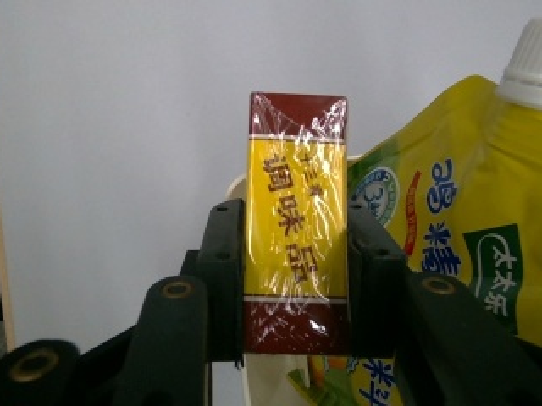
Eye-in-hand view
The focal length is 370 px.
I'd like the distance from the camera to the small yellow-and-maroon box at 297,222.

approximately 9.2cm

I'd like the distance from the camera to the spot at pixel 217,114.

approximately 28.3cm

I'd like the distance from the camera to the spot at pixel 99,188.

approximately 26.4cm

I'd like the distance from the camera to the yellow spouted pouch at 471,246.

approximately 12.8cm

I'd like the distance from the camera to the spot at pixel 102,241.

approximately 26.2cm

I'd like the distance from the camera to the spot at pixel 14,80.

approximately 26.0cm

